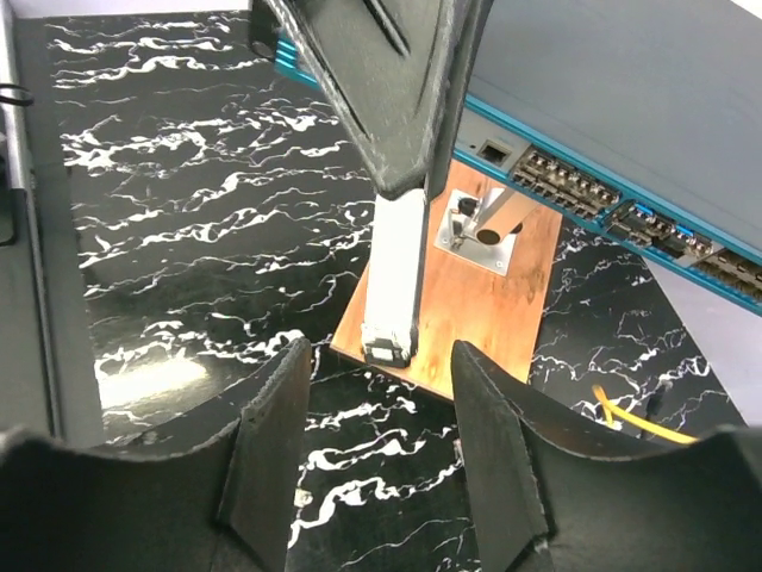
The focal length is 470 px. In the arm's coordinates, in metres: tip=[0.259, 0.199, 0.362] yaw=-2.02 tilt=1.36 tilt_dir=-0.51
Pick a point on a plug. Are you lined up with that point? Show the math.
Plug: pixel (393, 280)
Where the gripper would land, going straight down: (380, 351)
Gap right in the picture ≈ -0.005 m (measured parallel to the ground, though from here the point appears right of the landing spot)
Gap up in the picture ≈ 0.008 m
Picture right, in the arm's axes = (cos(yaw), sin(yaw)) = (cos(-2.02), sin(-2.02)) = (-0.434, -0.901)
Picture up, in the arm's axes = (-sin(yaw), cos(yaw)) = (0.901, -0.434)
Move = gap right × picture right + gap up × picture up = -0.005 × (-0.434, -0.901) + 0.008 × (0.901, -0.434) = (0.009, 0.001) m
New position = tip + move = (0.259, 0.199) + (0.009, 0.001) = (0.268, 0.200) m
Length of the move = √(0.009² + 0.001²) = 0.009 m
Lined up (within 0.02 m)? 0.009 < 0.02, so yes
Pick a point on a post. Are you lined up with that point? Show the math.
Post: pixel (482, 228)
Where the gripper would land, going straight down: (380, 351)
Gap right in the picture ≈ 0.179 m
Gap up in the picture ≈ 0.256 m
Picture right, in the arm's axes = (cos(yaw), sin(yaw)) = (cos(-2.02), sin(-2.02)) = (-0.434, -0.901)
Picture up, in the arm's axes = (-sin(yaw), cos(yaw)) = (0.901, -0.434)
Move = gap right × picture right + gap up × picture up = 0.179 × (-0.434, -0.901) + 0.256 × (0.901, -0.434) = (0.153, -0.272) m
New position = tip + move = (0.259, 0.199) + (0.153, -0.272) = (0.412, -0.073) m
Length of the move = √(0.153² + (-0.272)²) = 0.312 m
Lined up (within 0.02 m)? 0.312 ≥ 0.02, so no
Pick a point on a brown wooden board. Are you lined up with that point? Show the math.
Brown wooden board: pixel (488, 310)
Where the gripper would land, going straight down: (380, 351)
Gap right in the picture ≈ 0.210 m
Gap up in the picture ≈ 0.188 m
Picture right, in the arm's axes = (cos(yaw), sin(yaw)) = (cos(-2.02), sin(-2.02)) = (-0.434, -0.901)
Picture up, in the arm's axes = (-sin(yaw), cos(yaw)) = (0.901, -0.434)
Move = gap right × picture right + gap up × picture up = 0.210 × (-0.434, -0.901) + 0.188 × (0.901, -0.434) = (0.078, -0.271) m
New position = tip + move = (0.259, 0.199) + (0.078, -0.271) = (0.337, -0.072) m
Length of the move = √(0.078² + (-0.271)²) = 0.282 m
Lined up (within 0.02 m)? 0.282 ≥ 0.02, so no
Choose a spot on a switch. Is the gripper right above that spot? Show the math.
Switch: pixel (619, 84)
Where the gripper would land, going straight down: (380, 351)
Gap right in the picture ≈ 0.163 m
Gap up in the picture ≈ 0.202 m
Picture right, in the arm's axes = (cos(yaw), sin(yaw)) = (cos(-2.02), sin(-2.02)) = (-0.434, -0.901)
Picture up, in the arm's axes = (-sin(yaw), cos(yaw)) = (0.901, -0.434)
Move = gap right × picture right + gap up × picture up = 0.163 × (-0.434, -0.901) + 0.202 × (0.901, -0.434) = (0.111, -0.235) m
New position = tip + move = (0.259, 0.199) + (0.111, -0.235) = (0.370, -0.036) m
Length of the move = √(0.111² + (-0.235)²) = 0.260 m
Lined up (within 0.02 m)? 0.260 ≥ 0.02, so no
